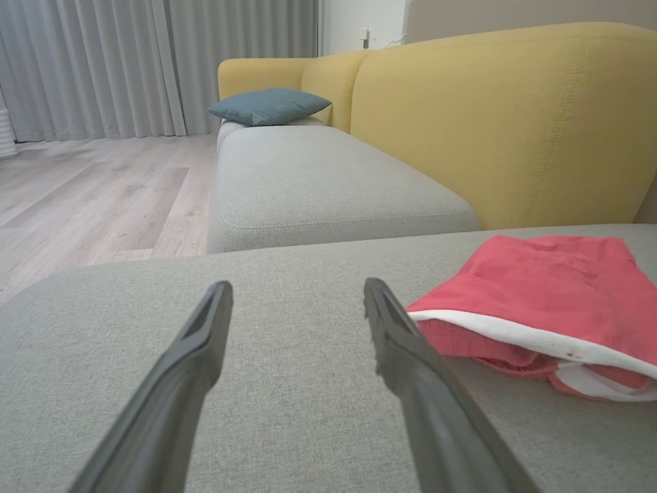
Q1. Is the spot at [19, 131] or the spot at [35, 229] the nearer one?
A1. The spot at [35, 229].

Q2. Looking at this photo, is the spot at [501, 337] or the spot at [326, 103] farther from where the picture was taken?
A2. The spot at [326, 103].

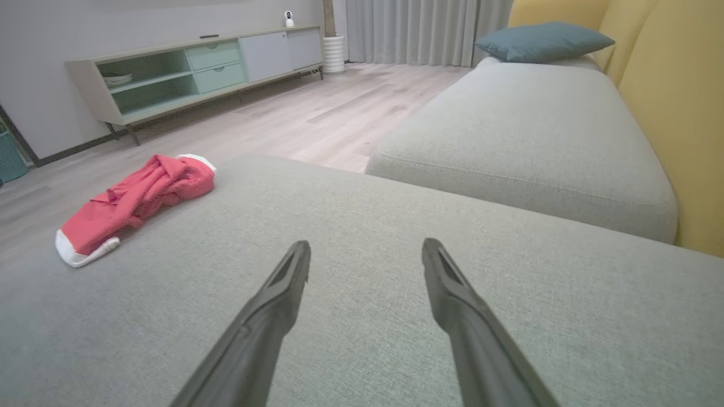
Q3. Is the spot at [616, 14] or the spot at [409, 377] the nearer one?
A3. The spot at [409, 377].

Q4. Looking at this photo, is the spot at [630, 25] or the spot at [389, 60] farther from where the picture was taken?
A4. The spot at [389, 60].

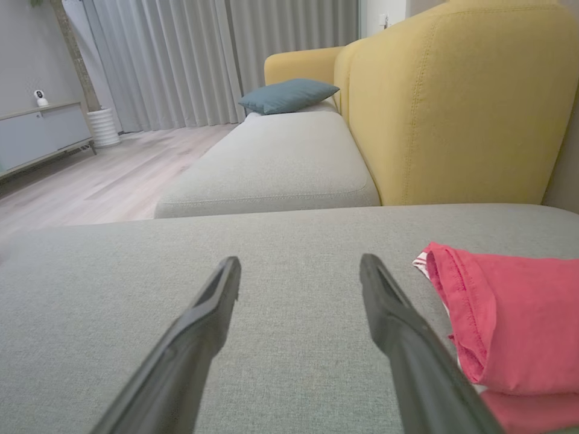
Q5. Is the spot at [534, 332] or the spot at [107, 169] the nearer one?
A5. The spot at [534, 332].

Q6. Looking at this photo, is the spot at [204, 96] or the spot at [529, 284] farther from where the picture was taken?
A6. The spot at [204, 96].

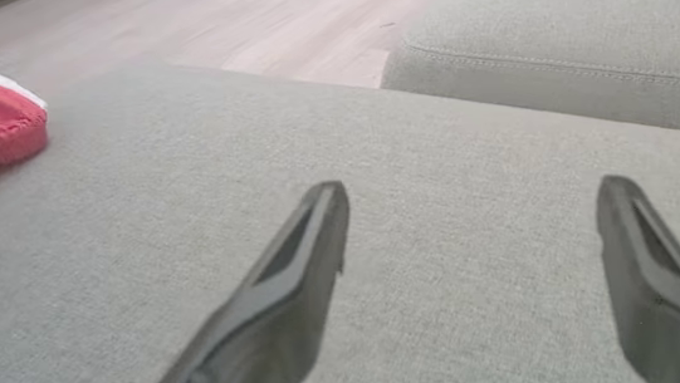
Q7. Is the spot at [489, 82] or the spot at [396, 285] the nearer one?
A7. The spot at [396, 285].

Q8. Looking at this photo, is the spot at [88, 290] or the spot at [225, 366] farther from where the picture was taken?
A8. The spot at [88, 290].

